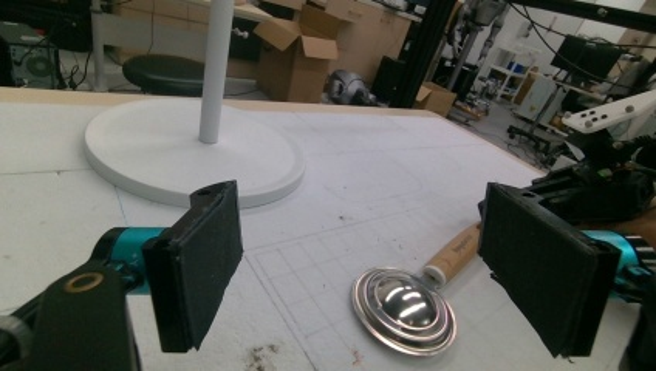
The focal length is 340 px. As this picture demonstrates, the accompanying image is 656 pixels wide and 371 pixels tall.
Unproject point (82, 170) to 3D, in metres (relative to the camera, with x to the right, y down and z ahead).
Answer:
(-0.199, -0.012, 0.270)

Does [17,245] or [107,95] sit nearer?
[17,245]

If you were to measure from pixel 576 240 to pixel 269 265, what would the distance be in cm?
20.2

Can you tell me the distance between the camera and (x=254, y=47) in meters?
2.620

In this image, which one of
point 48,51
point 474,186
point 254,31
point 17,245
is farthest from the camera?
point 254,31

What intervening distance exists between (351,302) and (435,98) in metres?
2.737

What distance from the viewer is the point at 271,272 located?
234 millimetres

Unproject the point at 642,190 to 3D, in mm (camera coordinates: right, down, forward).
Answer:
(263, 5, 279)

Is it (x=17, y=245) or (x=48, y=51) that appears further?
(x=48, y=51)

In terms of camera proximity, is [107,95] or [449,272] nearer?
[449,272]

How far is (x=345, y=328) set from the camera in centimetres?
21.2

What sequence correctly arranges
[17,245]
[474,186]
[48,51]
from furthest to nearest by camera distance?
1. [48,51]
2. [474,186]
3. [17,245]

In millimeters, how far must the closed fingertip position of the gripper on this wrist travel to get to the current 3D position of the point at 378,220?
222

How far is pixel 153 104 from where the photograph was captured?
1.266 ft

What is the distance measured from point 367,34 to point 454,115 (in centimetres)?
128.6

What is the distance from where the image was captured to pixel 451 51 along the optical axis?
3.535m

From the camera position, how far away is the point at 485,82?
4406 mm

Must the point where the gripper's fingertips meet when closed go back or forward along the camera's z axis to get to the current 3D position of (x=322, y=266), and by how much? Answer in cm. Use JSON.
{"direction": "forward", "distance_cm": 14.0}

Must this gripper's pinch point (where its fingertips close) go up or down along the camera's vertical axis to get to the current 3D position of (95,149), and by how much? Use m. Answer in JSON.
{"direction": "up", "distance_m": 0.038}

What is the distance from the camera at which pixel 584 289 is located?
0.064m

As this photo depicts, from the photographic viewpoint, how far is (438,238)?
331 millimetres

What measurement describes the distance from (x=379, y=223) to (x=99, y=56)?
74.91 inches

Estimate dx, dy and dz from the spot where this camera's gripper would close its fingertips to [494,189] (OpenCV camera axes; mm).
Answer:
(38, -6, -17)

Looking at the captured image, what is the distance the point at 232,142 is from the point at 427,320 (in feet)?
0.833

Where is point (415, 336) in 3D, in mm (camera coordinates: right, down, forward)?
(57, 99, 219)

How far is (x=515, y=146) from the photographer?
3267 millimetres

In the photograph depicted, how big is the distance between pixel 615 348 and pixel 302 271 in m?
0.259
